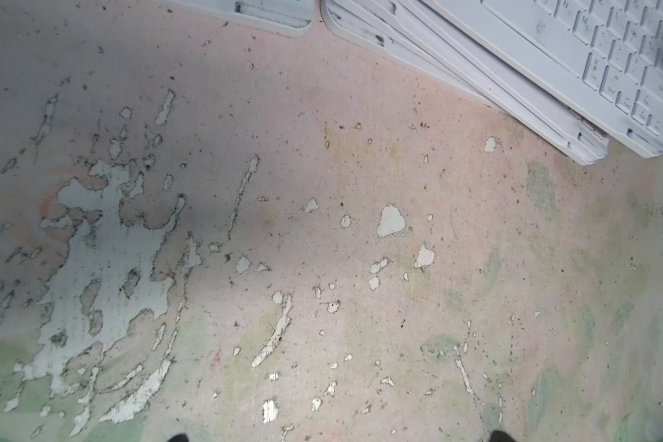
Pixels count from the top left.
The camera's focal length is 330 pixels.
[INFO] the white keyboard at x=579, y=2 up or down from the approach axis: Up
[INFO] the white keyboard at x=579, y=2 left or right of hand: Right
